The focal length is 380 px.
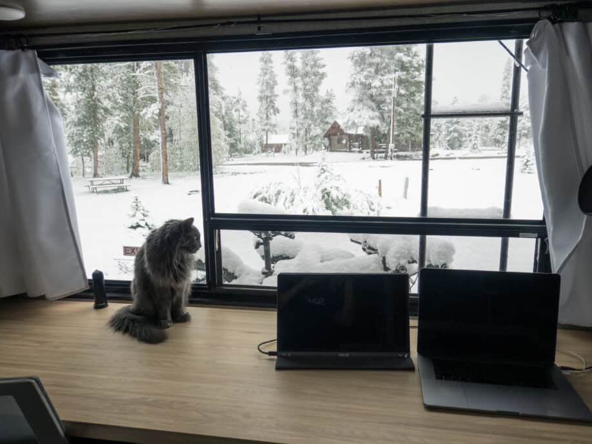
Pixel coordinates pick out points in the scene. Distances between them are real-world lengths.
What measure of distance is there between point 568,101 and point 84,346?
1999 mm

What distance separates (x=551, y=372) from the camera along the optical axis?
1.19 meters

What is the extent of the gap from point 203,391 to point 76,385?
0.41 metres

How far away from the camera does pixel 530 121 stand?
145 cm

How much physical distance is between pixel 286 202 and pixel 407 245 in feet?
1.92

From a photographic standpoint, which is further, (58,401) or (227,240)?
(227,240)

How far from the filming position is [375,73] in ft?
5.29

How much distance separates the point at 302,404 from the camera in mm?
1101

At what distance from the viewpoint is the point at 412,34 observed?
1.53 metres

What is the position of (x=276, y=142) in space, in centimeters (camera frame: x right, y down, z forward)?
(-9, -36, 174)

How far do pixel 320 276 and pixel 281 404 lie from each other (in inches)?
17.6

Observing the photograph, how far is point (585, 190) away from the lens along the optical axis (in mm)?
1237

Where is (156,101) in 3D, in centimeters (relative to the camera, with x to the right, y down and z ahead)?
(-66, -57, 184)

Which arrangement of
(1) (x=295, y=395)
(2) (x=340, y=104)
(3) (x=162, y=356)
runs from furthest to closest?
1. (2) (x=340, y=104)
2. (3) (x=162, y=356)
3. (1) (x=295, y=395)

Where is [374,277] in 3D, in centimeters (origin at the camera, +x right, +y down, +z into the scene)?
(28, 20, 136)

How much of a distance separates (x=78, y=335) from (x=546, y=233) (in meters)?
1.97

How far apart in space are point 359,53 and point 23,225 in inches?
65.3

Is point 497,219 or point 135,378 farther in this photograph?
point 497,219

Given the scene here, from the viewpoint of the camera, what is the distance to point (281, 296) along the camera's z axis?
1392 millimetres

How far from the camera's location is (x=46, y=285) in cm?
180

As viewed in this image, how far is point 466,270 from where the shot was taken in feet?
4.15

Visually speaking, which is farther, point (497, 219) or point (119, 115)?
point (119, 115)

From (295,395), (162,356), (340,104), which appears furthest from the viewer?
(340,104)
